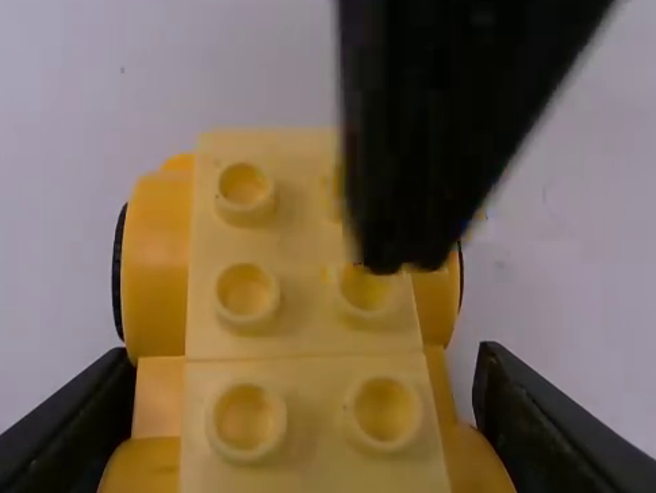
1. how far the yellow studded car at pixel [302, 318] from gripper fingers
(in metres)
roughly 0.033m
